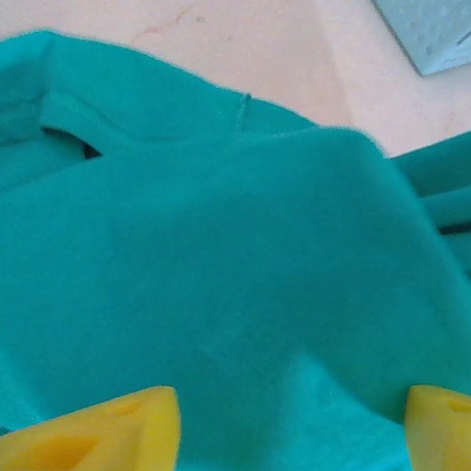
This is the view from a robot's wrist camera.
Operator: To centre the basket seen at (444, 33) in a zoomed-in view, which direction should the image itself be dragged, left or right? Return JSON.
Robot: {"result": "left"}
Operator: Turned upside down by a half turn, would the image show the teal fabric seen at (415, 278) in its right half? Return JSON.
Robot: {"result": "no"}
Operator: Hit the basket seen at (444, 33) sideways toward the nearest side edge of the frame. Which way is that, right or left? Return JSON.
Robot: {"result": "right"}
